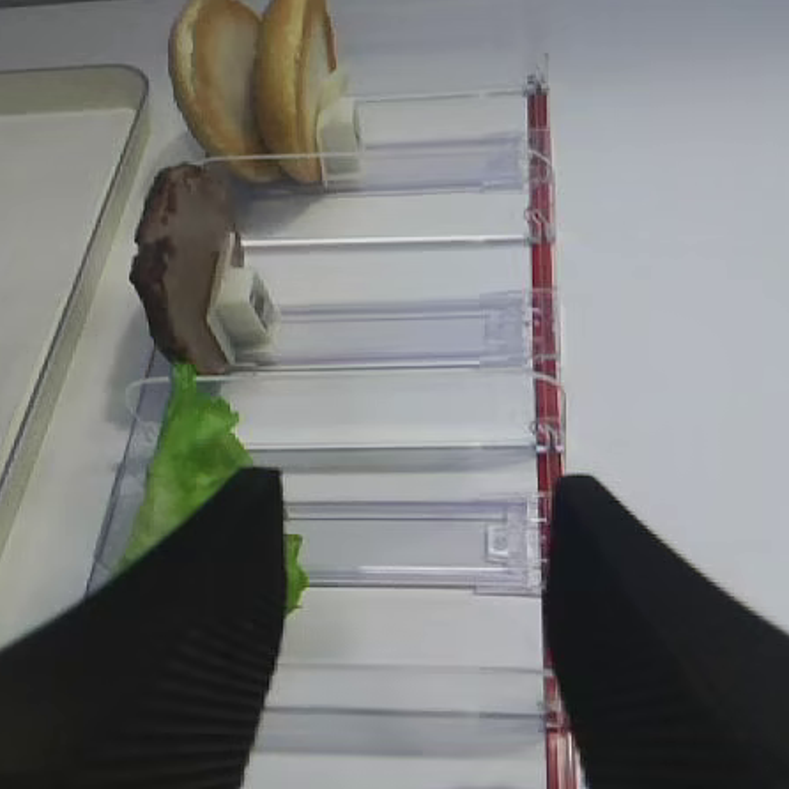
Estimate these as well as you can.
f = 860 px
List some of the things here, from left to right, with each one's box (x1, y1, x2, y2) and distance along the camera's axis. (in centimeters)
- white tray: [90, 87, 563, 789]; 38.5 cm
- green lettuce leaf: [122, 363, 308, 612]; 28.3 cm

